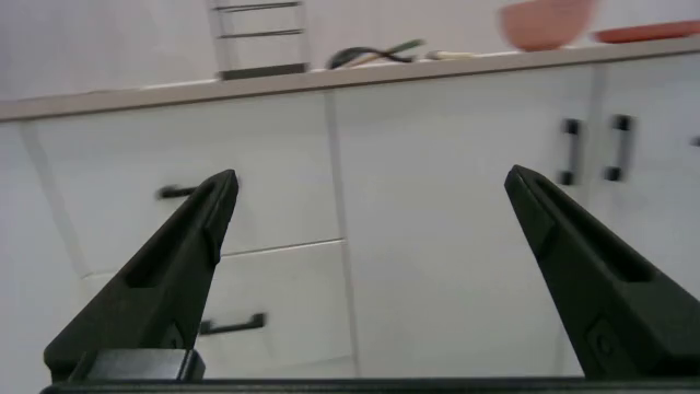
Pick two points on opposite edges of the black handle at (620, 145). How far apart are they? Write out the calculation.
Physical size: about 10.2 cm
Edge pixels: (615, 181), (625, 115)
Size in pixels = sqrt((625 - 615)^2 + (181 - 115)^2) = 67 px
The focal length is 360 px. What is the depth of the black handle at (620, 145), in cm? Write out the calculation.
Depth = focal length * physical size / size in pixels = 360 * 10.2 / 67 = 54.8 cm
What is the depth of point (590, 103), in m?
0.524
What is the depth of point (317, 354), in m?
0.602
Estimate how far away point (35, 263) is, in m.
0.509
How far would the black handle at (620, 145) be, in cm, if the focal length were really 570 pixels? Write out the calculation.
Depth = focal length * physical size / size in pixels = 570 * 10.2 / 67 = 86.8 cm
